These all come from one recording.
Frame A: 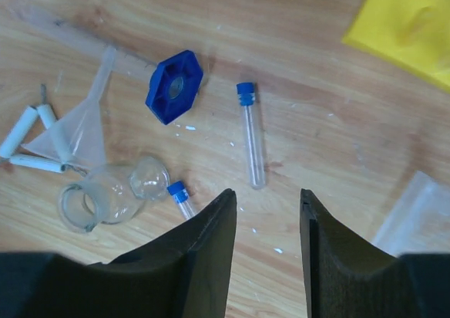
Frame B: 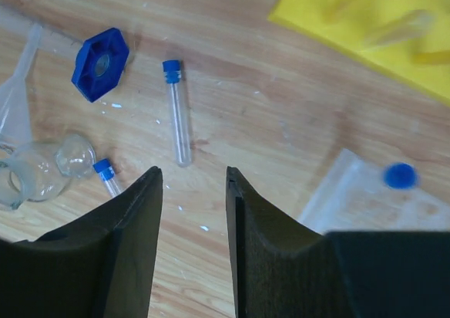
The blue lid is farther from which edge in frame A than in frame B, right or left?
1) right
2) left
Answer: 2)
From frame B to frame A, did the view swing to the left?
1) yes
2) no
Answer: 1)
